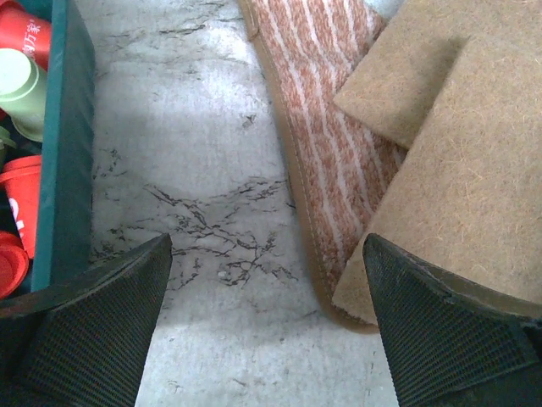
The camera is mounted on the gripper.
1. Would you say point <59, 80> or point <319, 102> is farther from the camera?
Point <319, 102>
2. How far from the camera would you say point <99, 37> is?
0.212 metres
3. Estimate the distance between the camera and point <141, 203>.
0.184 metres
4. Less than 0.46 metres from the camera: is that where point <389, 30> is? Reply YES or NO.
YES
5. Give me the depth of point <153, 381>.
0.160 metres
6. Tell me how far into the scene point <181, 391> sits, measured from the camera.
0.160 metres
7. How far is it from point <389, 30> over to point <59, 80>?
0.175 metres
